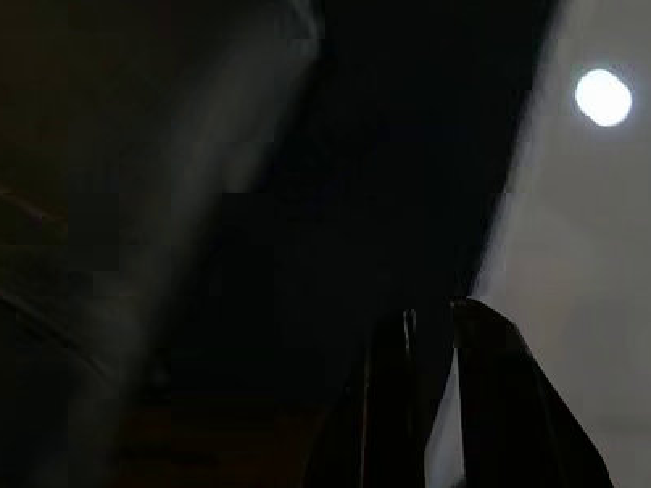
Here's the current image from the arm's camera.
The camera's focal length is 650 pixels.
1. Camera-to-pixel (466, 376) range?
About 3.4 inches.
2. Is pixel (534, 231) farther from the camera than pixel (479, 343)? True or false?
True.
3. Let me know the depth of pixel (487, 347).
About 3.5 inches.
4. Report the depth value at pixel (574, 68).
About 22.3 inches.
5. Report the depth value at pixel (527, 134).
About 22.5 inches.
